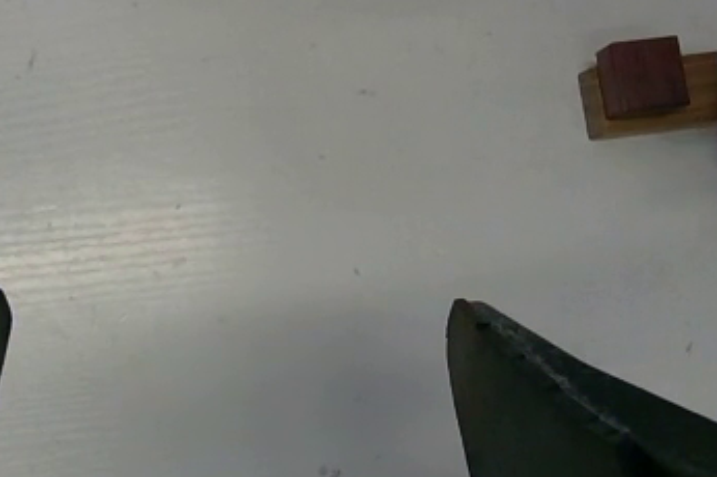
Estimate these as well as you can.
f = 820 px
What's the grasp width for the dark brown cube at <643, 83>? around 3.2 cm
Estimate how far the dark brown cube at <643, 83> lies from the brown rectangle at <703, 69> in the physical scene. around 4.0 cm
